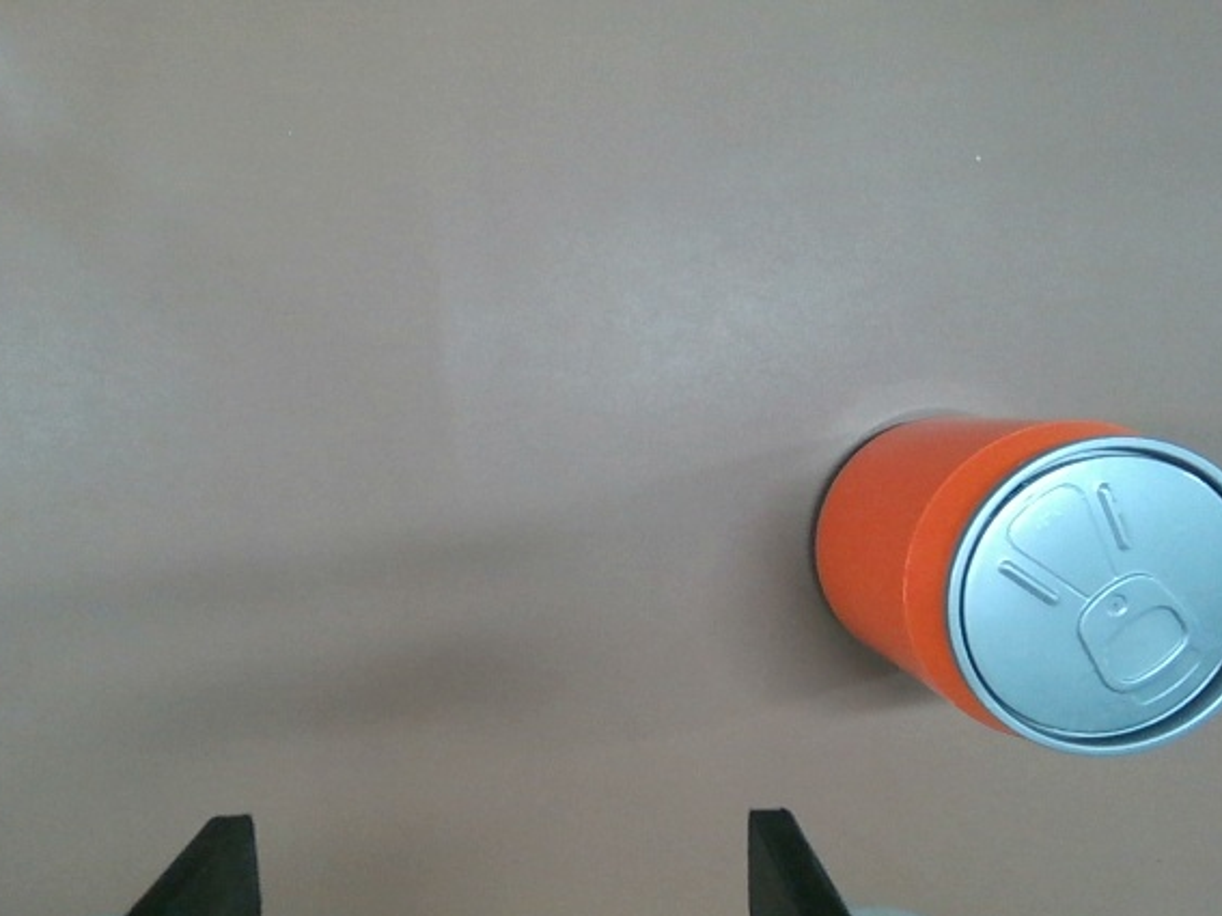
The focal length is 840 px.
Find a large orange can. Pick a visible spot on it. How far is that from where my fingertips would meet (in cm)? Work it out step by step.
Where the fingertips would meet: at (504, 824), depth: about 16.4 cm
Large orange can: at (1044, 570), depth: about 41.8 cm
Ahead = object depth - fingertip depth = 41.8 - 16.4 = 25.4 cm
Right of the fingertips: about 25.6 cm
Down from the fingertips: about -3.5 cm
Straight-line distance = sqrt(ahead^2 + right^2 + down^2) = sqrt(25.4^2 + 25.6^2 + (-3.5)^2) = 36.2 cm
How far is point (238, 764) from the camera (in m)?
0.651
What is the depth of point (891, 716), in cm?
63.6
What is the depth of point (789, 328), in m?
0.597
